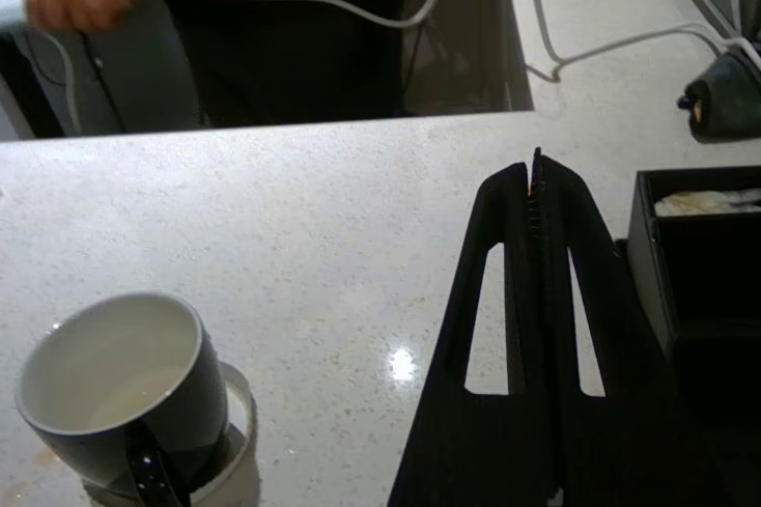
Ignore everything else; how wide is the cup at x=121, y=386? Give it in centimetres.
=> 10.9
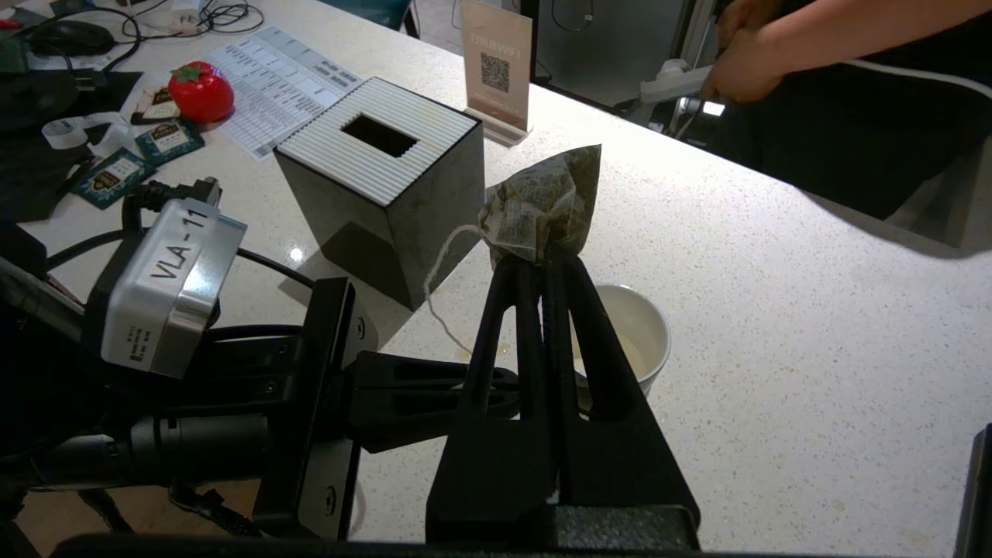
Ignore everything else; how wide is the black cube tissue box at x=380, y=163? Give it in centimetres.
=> 16.6
